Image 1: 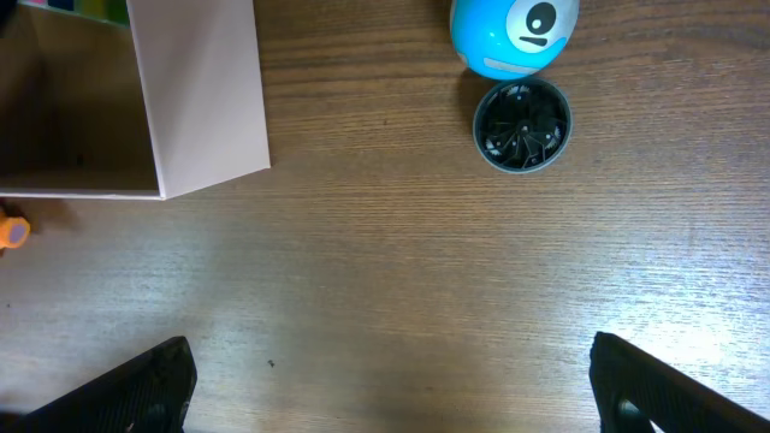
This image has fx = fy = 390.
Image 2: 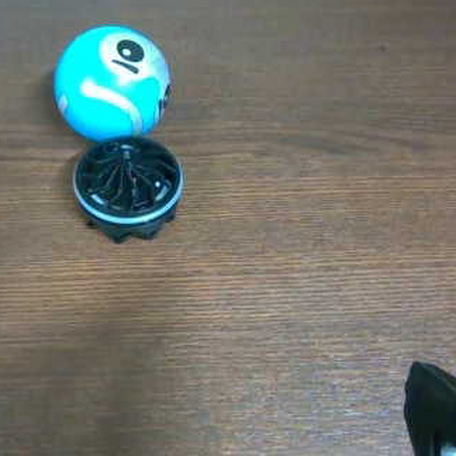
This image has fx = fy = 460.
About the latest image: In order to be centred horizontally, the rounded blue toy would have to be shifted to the right.
